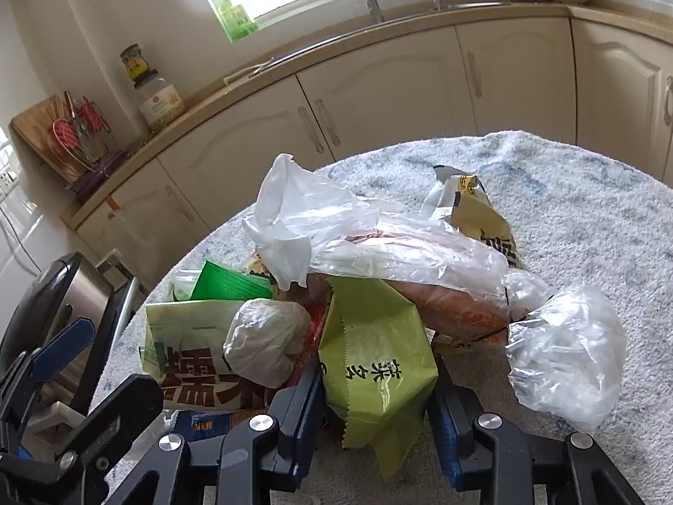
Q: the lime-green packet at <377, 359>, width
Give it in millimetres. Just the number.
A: 35
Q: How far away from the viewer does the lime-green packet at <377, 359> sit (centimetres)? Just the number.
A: 9.1
